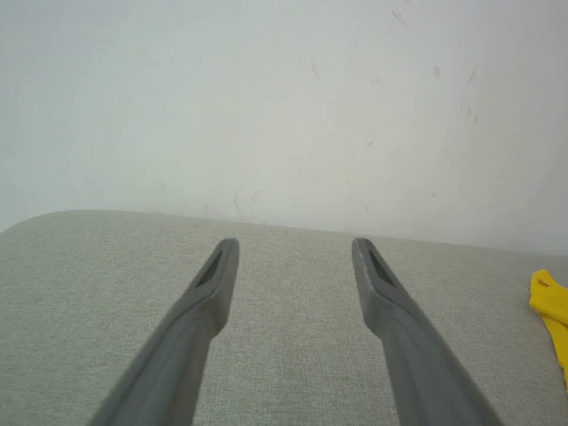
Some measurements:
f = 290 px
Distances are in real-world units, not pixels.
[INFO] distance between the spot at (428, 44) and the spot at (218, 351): 52.1 cm.
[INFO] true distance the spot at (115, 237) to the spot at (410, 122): 49.4 cm.
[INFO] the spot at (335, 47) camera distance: 45.8 cm.
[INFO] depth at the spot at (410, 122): 50.4 cm.
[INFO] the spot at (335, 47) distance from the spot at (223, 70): 18.7 cm.
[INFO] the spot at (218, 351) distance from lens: 23.7 cm.
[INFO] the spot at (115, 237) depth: 38.6 cm.
